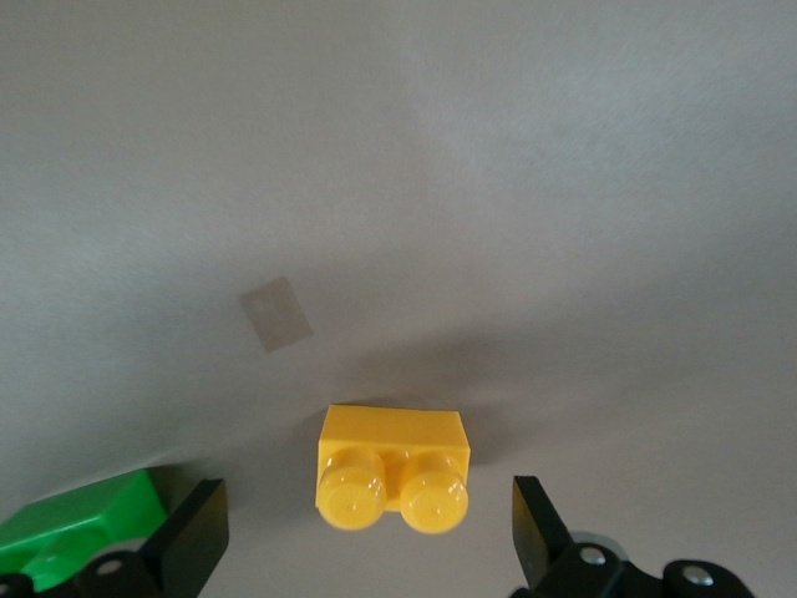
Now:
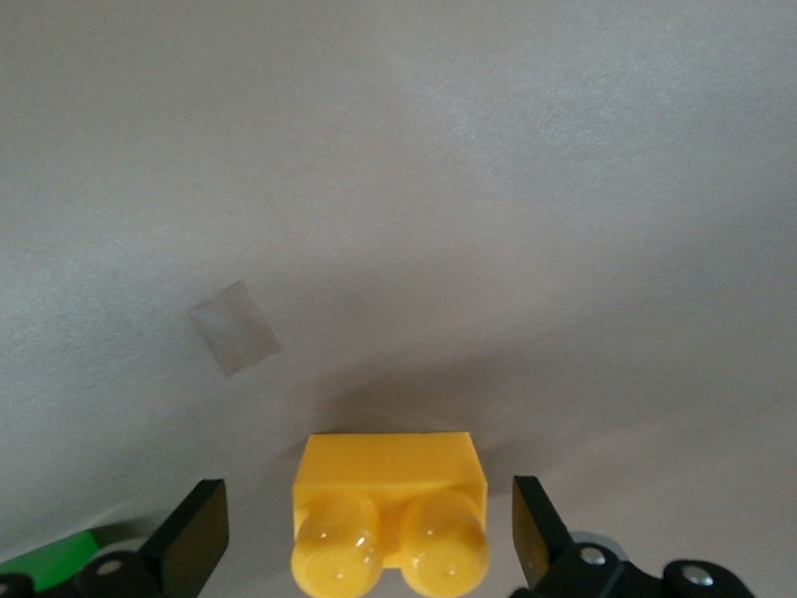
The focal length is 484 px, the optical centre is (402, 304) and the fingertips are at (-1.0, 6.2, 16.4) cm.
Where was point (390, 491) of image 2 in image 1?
[393, 450]
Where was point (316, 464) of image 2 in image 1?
[336, 426]
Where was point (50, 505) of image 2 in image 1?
[115, 446]
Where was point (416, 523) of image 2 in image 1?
[413, 475]
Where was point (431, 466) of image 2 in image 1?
[427, 434]
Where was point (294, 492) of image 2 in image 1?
[319, 446]
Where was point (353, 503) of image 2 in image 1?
[364, 457]
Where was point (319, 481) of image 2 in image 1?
[338, 439]
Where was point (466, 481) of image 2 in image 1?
[454, 447]
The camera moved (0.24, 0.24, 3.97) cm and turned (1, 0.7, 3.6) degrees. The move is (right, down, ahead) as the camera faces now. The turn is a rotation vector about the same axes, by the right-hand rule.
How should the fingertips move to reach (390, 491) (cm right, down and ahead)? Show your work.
Match in image 1: (393, 450)
Lens distortion: small
Without the rotation = (393, 450) rotated by (-1, -0.7, -3.6) degrees = (397, 460)
Parallax in y = 460 - 491 = -31 px
Pixels from centre = 460 - 304 = 156 px
Depth = (focal length * move down - pixels from centre * move ahead) / parallax = (484 * 0.24 - 156 * 3.97) / (-31) = (116.16 - 619.32) / (-31) = -503.16 / (-31) = 16.2 cm
Right of the camera = (x - centre x) * depth / focal length = (390 - 402) * 16.2 / 484 = -0.4 cm
Down from the camera = (y - centre y) * depth / focal length = (491 - 304) * 16.2 / 484 = 6.3 cm
From the fingertips = (right, down, depth) - fingertips = (-0.4, 6.3, 16.2) - (-1.0, 6.2, 16.4) = (0.6, 0.1, -0.2) cm
Is that point where the fingertips would close? yes
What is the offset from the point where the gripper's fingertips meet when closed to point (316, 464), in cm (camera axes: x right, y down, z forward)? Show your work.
Match in image 1: (336, 426)
Lens distortion: small
Without the rotation = (336, 426) rotated by (-1, -0.7, -3.6) degrees = (338, 439)
Parallax in y = 439 - 464 = -25 px
Pixels from centre = 439 - 304 = 135 px
Depth = (focal length * move down - pixels from centre * move ahead) / parallax = (484 * 0.24 - 135 * 3.97) / (-25) = (116.16 - 535.95) / (-25) = -419.79 / (-25) = 16.8 cm
Right of the camera = (x - centre x) * depth / focal length = (316 - 402) * 16.8 / 484 = -3.0 cm
Down from the camera = (y - centre y) * depth / focal length = (464 - 304) * 16.8 / 484 = 5.6 cm
From the fingertips = (right, down, depth) - fingertips = (-3.0, 5.6, 16.8) - (-1.0, 6.2, 16.4) = (-2.0, -0.6, 0.4) cm
Is that point where the fingertips would close? yes
